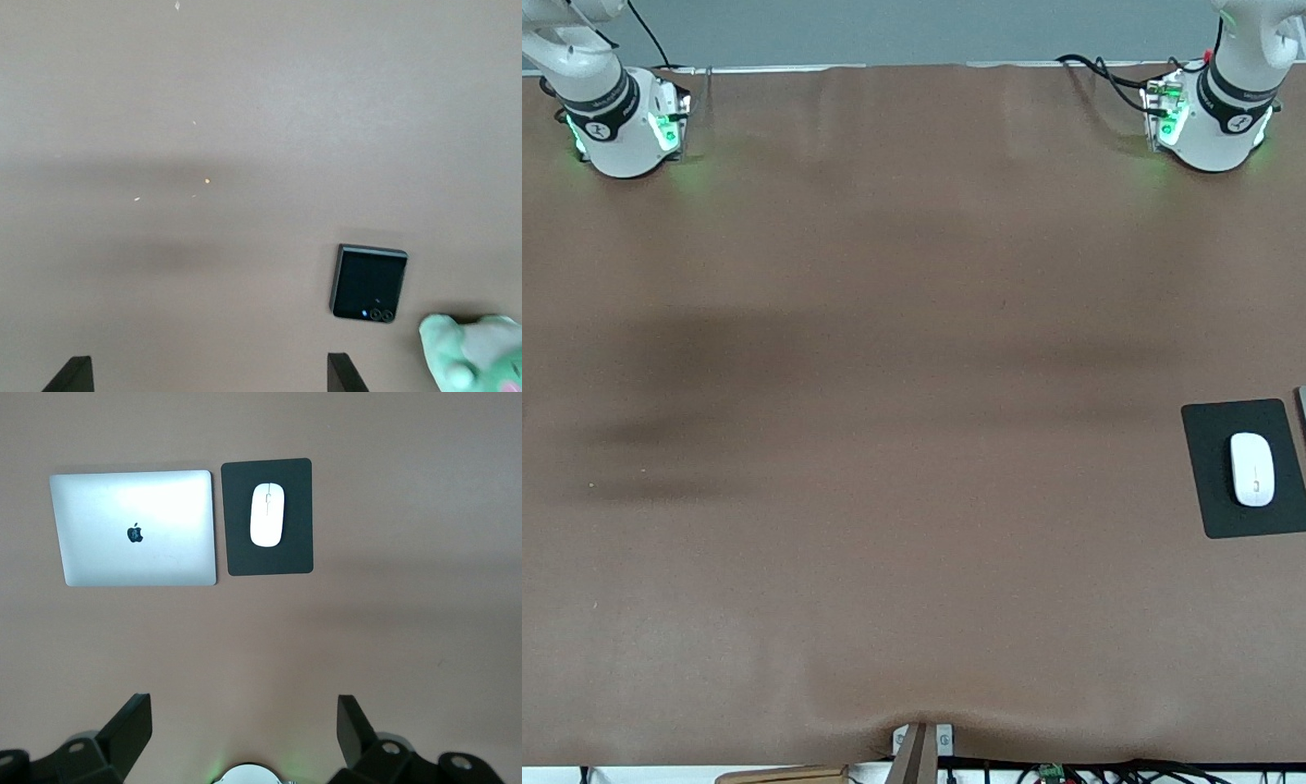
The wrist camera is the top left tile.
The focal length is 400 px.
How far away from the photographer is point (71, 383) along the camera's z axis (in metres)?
0.123

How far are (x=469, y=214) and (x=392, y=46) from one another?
0.637 ft

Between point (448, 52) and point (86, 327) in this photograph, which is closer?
point (448, 52)

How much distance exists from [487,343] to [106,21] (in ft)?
1.597

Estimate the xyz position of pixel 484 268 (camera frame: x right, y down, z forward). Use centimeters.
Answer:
(24.5, 8.0, 44.6)

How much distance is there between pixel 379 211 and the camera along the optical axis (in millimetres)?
436

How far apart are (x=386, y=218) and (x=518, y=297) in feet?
0.576

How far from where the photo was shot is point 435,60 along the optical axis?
0.412m

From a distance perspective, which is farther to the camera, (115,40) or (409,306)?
(409,306)

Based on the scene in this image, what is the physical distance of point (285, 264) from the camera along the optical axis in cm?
44.4

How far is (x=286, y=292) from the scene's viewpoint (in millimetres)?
449

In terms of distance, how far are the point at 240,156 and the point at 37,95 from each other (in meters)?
0.224

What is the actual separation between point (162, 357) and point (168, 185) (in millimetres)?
207

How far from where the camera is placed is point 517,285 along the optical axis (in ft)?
1.474

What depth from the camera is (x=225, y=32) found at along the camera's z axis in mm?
406

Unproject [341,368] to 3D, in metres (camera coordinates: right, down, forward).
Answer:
(0.027, 0.058, 0.132)

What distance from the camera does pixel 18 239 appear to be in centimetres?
43.5

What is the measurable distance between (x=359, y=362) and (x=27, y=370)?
40.6cm

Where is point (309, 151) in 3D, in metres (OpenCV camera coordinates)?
(0.050, -0.046, 0.425)

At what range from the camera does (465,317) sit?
1.492 ft

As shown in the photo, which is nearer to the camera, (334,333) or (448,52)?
(448,52)
